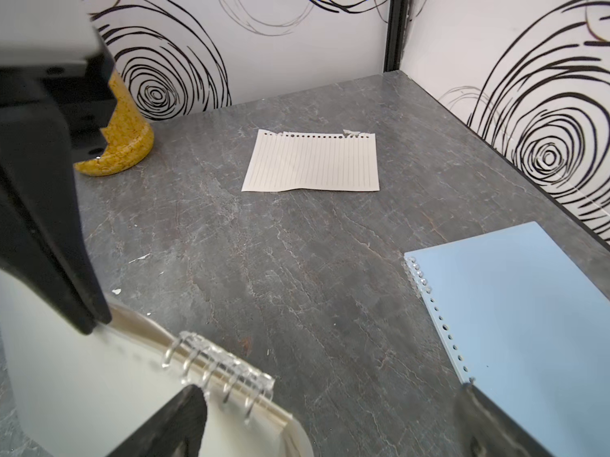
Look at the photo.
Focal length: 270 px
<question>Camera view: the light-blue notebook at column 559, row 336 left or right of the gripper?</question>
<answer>right</answer>
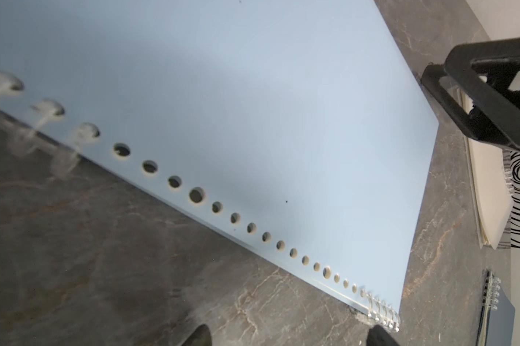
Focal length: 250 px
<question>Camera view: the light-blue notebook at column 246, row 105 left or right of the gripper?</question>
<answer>left</answer>
